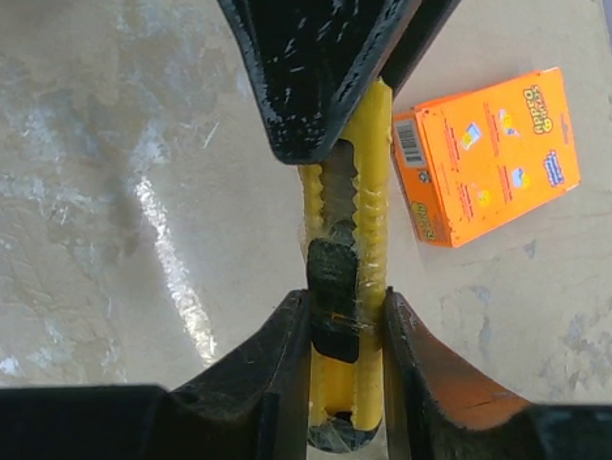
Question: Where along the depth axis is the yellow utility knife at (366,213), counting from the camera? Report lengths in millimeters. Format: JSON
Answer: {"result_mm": 122}

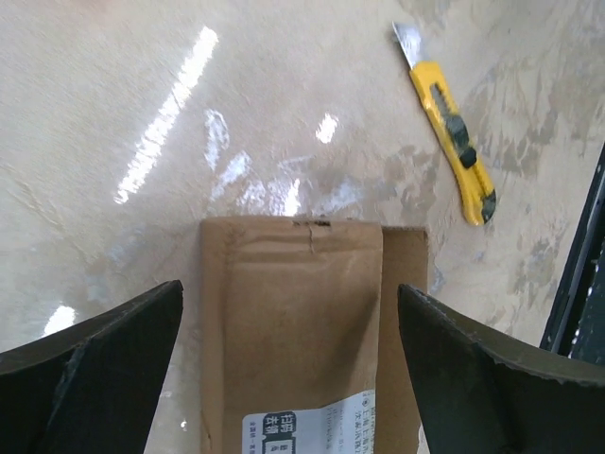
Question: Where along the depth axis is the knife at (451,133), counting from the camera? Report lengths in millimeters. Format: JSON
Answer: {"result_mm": 264}

